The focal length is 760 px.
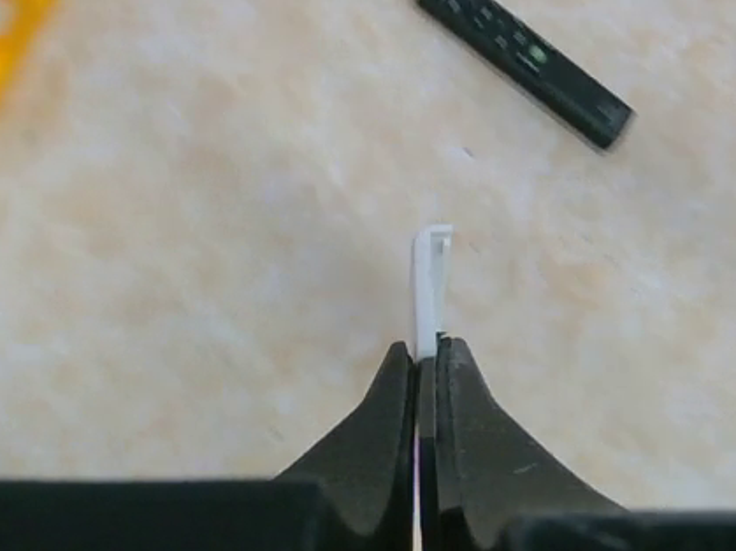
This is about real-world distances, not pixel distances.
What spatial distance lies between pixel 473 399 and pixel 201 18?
346 millimetres

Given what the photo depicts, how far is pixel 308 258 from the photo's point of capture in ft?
1.218

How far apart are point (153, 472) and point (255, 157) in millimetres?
159

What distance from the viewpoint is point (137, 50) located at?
0.389 metres

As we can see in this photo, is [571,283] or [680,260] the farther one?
[680,260]

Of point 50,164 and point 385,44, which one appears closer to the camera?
point 50,164

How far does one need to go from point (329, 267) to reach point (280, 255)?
24 millimetres

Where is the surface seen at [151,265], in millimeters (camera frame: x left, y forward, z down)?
(95, 347, -5)

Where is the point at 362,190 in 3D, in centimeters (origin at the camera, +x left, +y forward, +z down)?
(0.2, 39.6, -4.4)

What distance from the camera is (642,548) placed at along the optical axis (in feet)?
0.110

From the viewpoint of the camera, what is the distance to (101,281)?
13.28 inches

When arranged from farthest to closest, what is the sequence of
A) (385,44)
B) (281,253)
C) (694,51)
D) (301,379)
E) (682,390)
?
(694,51) > (385,44) > (682,390) > (281,253) > (301,379)

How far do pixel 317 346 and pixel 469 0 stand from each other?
0.243m

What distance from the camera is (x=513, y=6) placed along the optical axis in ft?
1.604

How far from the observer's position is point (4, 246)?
331 mm

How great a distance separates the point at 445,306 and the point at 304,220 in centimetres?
8.2

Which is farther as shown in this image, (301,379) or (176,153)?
(176,153)

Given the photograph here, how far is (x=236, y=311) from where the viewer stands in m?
0.351

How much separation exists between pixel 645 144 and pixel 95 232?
33.3cm

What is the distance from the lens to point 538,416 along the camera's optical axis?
1.230 feet

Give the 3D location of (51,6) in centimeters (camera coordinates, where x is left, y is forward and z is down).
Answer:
(15.5, 38.3, -13.3)

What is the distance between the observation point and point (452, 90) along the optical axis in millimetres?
442

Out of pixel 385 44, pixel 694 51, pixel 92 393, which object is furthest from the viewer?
pixel 694 51
